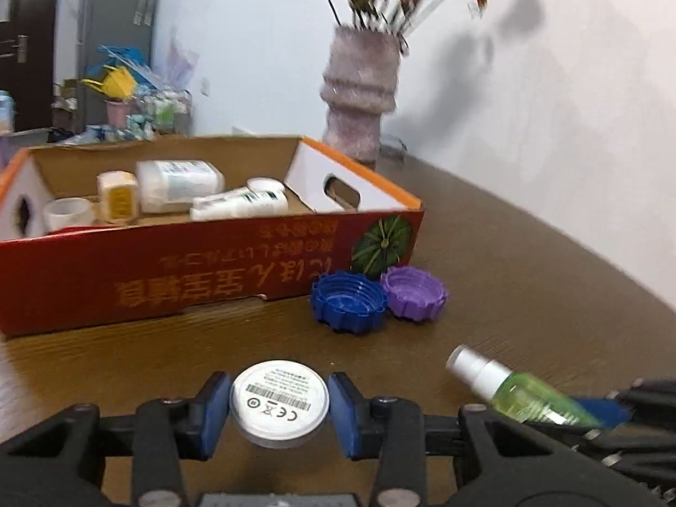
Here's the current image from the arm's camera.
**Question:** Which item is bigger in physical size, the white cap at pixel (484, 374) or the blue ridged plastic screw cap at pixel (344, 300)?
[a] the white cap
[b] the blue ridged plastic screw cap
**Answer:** [b]

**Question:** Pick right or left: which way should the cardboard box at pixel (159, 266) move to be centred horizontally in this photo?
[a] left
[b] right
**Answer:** [b]

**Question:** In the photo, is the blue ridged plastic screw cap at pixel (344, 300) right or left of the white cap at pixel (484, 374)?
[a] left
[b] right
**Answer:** [a]

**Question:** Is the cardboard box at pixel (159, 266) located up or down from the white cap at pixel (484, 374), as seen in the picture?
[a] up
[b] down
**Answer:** [a]

